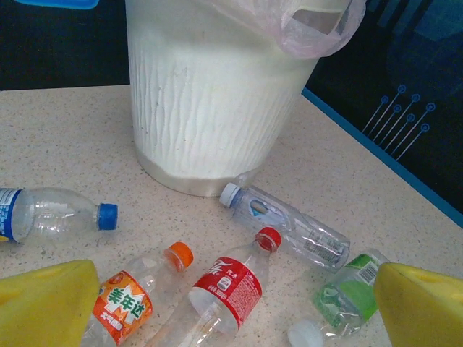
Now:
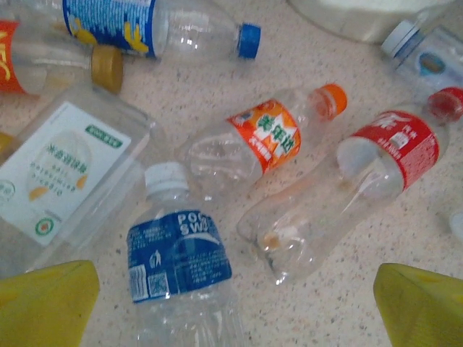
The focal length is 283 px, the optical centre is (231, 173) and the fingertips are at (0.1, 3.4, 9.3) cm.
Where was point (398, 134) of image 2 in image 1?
[223, 278]
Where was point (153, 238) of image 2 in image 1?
out of view
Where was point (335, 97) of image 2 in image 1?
[180, 254]
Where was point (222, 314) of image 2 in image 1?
out of view
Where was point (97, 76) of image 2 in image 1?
out of view
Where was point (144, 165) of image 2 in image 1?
out of view
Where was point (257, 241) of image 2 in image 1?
out of view
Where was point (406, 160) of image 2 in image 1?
[232, 298]
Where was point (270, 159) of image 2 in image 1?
[122, 328]
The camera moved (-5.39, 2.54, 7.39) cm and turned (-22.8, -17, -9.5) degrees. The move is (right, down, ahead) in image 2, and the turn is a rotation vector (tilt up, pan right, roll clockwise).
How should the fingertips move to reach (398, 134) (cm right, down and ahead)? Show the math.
Match in image 1: (223, 278)
Lens distortion: small
With the camera's turn undone = (223, 278) rotated by (22.8, 17, 9.5) degrees = (300, 166)
Shift in x = 300 - 398 = -98 px
Pixels from centre = 300 - 231 = 69 px
Depth = (focal length * move right - pixels from centre * move ahead) / shift = (283 * (-5.39) - 69 * 7.39) / (-98) = (-1525.37 - 509.91) / (-98) = -2035.28 / (-98) = 20.8 cm
Right of the camera = (x - centre x) * depth / focal length = (398 - 231) * 20.8 / 283 = 12.3 cm
Down from the camera = (y - centre y) * depth / focal length = (134 - 173) * 20.8 / 283 = -2.9 cm
From the fingertips = (right, down, depth) - fingertips = (12.3, -2.9, 20.8) - (0.1, 3.4, 9.3) = (12.2, -6.3, 11.5) cm
Between the fingers? no
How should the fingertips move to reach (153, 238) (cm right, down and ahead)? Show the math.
Match in image 1: out of view, so can't triangulate
Depth: about 17.1 cm
Right of the camera = (x - centre x) * depth / focal length = (153 - 231) * 17.1 / 283 = -4.7 cm
Down from the camera = (y - centre y) * depth / focal length = (238 - 173) * 17.1 / 283 = 3.9 cm
From the fingertips = (right, down, depth) - fingertips = (-4.7, 3.9, 17.1) - (0.1, 3.4, 9.3) = (-4.8, 0.5, 7.8) cm
Between the fingers? no
